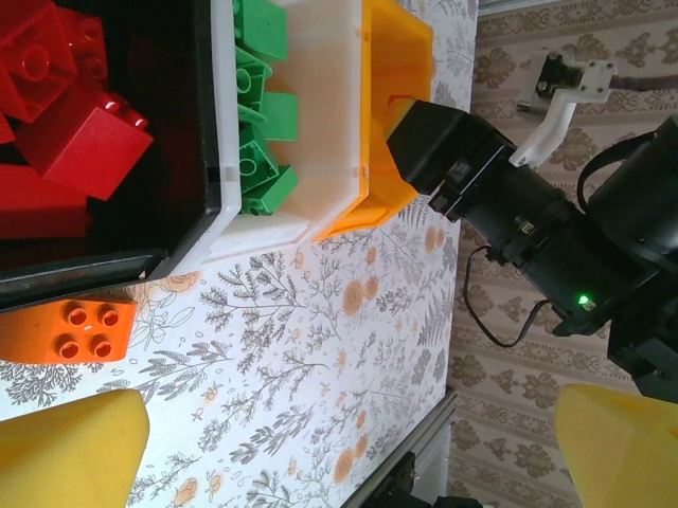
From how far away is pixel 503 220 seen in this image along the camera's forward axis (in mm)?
272

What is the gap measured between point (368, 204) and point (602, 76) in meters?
0.202

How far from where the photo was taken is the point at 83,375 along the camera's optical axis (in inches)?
8.79

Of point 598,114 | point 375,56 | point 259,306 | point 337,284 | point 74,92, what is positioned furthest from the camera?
point 598,114

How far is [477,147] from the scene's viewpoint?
0.271 metres

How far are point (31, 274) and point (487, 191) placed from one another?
25.4 cm

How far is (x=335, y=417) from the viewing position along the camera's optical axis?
1.488 ft

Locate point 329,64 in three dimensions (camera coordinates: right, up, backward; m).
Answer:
(-0.008, 0.125, -0.269)

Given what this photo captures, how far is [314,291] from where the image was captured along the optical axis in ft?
1.283

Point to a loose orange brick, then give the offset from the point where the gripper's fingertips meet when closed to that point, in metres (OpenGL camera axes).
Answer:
(66, 330), offset (-0.134, -0.002, -0.102)

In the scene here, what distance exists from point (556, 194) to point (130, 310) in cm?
26.8

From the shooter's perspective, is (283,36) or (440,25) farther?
(440,25)

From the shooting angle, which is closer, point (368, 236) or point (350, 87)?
point (350, 87)

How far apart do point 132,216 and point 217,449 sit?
0.199 meters

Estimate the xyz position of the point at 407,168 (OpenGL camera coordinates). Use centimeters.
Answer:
(4.6, 6.1, -29.2)

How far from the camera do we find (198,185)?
18.2 cm

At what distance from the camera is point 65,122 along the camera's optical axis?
0.162 meters

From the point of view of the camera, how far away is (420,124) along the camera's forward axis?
0.286 metres

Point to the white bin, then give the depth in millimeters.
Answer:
(318,106), 279 millimeters
